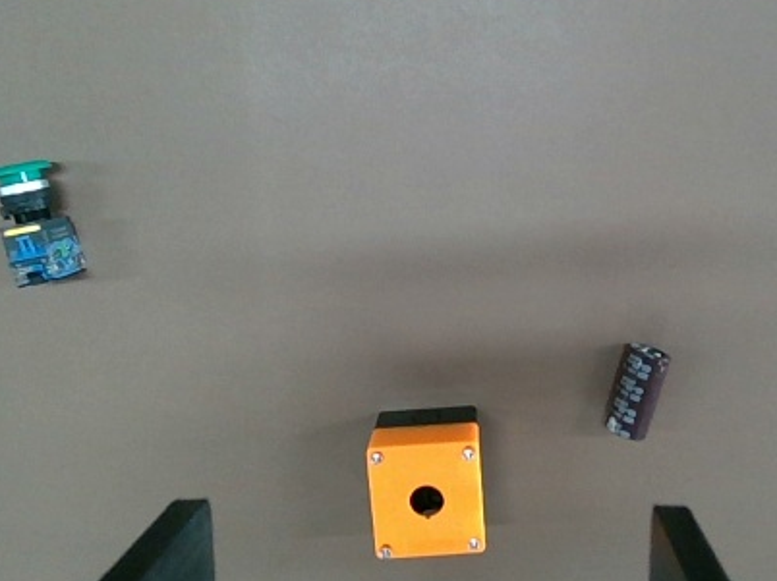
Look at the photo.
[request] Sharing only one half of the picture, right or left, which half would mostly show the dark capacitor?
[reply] right
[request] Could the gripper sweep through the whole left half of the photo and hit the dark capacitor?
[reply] no
